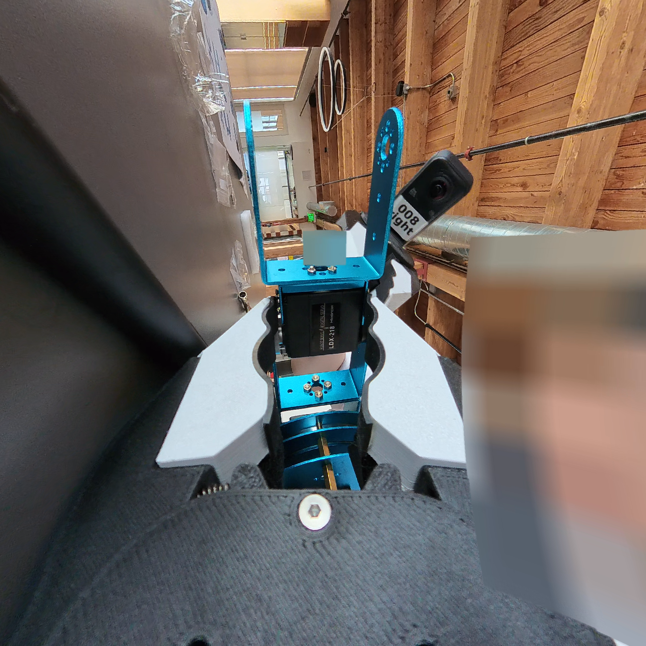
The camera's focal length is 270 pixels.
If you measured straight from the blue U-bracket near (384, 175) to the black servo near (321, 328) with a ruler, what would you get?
7.5 cm
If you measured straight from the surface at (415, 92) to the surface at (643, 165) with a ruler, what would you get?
282.9 cm
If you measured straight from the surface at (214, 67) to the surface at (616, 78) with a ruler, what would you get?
247.7 cm
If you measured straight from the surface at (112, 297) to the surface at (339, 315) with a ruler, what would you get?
9.3 cm
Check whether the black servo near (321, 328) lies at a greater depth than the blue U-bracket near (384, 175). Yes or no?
yes
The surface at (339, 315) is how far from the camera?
13.8 cm
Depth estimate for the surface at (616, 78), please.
161.1 cm
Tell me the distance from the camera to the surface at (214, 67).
44.3 cm
